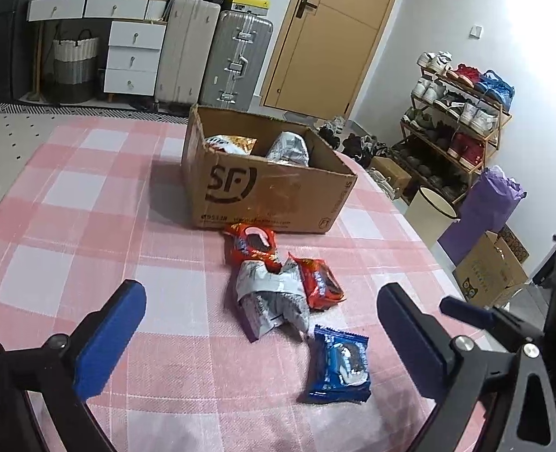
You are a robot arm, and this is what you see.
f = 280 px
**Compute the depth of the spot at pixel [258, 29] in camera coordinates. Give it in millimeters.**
Roughly 1606 millimeters

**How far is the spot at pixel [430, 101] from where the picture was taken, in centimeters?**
Roughly 201.7 centimeters

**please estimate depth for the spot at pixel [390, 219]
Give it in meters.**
Roughly 0.614 meters

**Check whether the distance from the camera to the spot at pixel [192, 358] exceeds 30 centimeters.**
No

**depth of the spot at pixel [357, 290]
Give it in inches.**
Roughly 15.6 inches

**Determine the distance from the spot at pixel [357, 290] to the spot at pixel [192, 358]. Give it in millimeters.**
Roughly 254 millimeters

